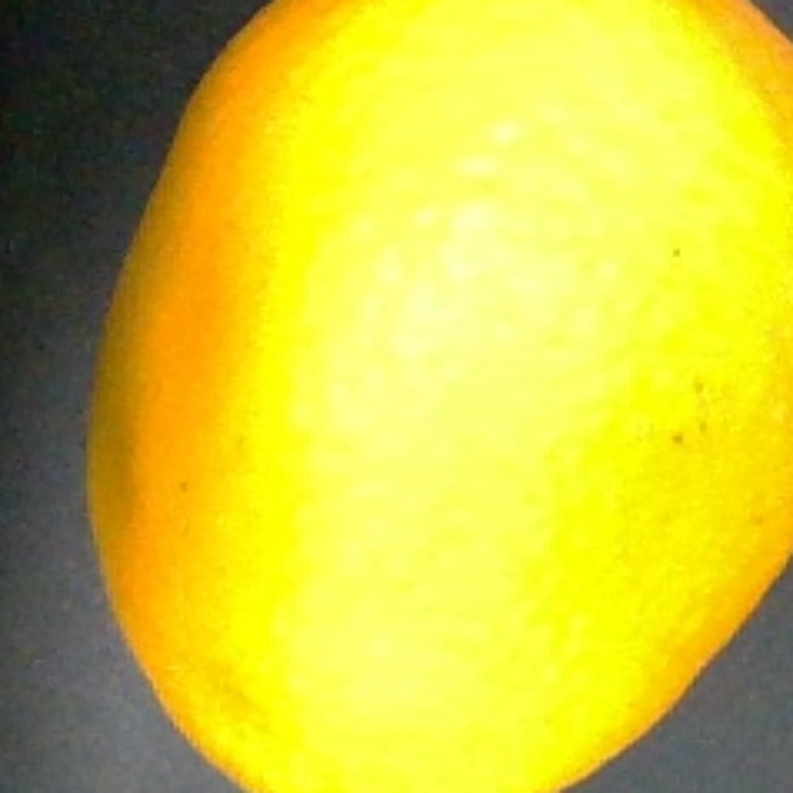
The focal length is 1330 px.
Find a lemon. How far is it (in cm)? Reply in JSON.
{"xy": [484, 348], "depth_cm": 9.2}
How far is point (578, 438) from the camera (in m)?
0.09
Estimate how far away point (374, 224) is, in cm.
9.4
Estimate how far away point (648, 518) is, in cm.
9.8
